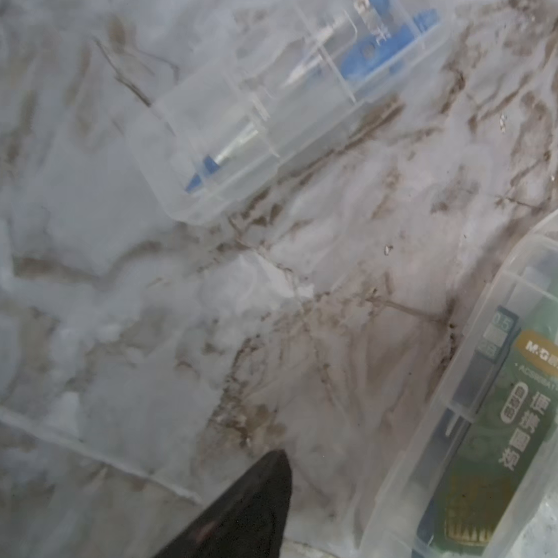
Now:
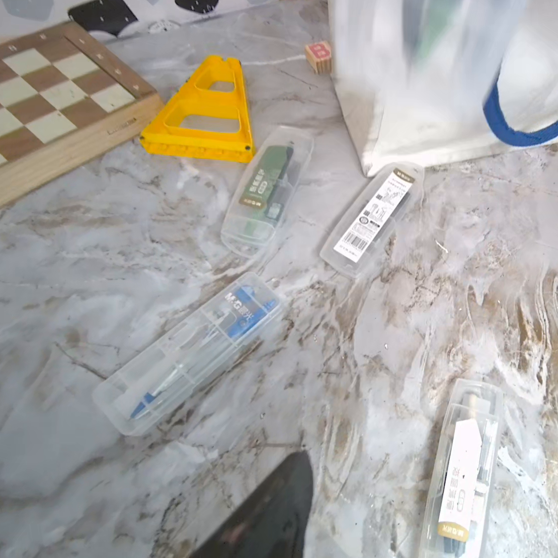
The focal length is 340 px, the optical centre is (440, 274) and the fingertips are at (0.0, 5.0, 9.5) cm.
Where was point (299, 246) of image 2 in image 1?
out of view
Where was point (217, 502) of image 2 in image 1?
[307, 368]
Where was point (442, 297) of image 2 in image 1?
out of view
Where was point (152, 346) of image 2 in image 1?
[212, 65]
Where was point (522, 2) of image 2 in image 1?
out of view
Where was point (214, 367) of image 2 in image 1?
[313, 135]
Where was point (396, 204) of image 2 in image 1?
out of view
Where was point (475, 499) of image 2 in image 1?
out of view
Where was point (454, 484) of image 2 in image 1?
out of view
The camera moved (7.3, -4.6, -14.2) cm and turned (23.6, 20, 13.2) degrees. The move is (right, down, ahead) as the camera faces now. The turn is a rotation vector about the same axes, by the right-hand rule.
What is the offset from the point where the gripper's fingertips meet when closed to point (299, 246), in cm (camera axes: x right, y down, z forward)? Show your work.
Match in image 1: out of view, so can't triangulate
Depth: about 31.4 cm
Right of the camera = (x - centre x) * depth / focal length = (299 - 440) * 31.4 / 340 = -13.0 cm
Down from the camera = (y - centre y) * depth / focal length = (246 - 274) * 31.4 / 340 = -2.6 cm
From the fingertips = (right, down, depth) - fingertips = (-13.0, -2.6, 31.4) - (0.0, 5.0, 9.5) = (-13.0, -7.6, 21.9) cm
Between the fingers? no
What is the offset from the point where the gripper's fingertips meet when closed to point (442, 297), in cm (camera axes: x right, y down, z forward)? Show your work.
Match in image 1: out of view, so can't triangulate
Depth: about 32.1 cm
Right of the camera: about 0.2 cm
Down from the camera: about 2.0 cm
From the fingertips = (right, down, depth) - fingertips = (0.2, 2.0, 32.1) - (0.0, 5.0, 9.5) = (0.2, -3.0, 22.6) cm
Between the fingers? no
